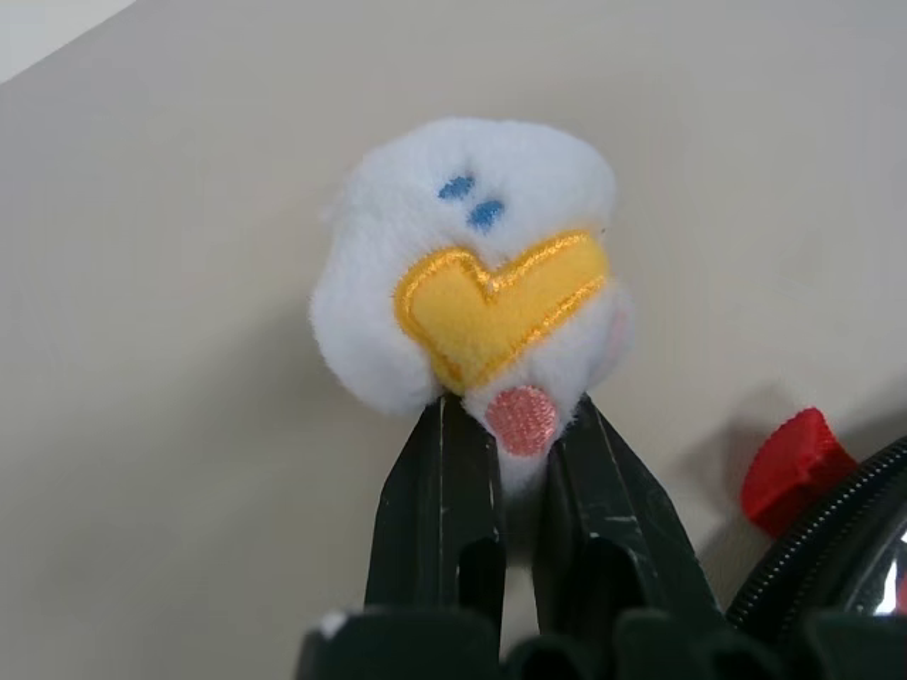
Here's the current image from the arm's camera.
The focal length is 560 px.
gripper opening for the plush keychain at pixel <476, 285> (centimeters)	4.7
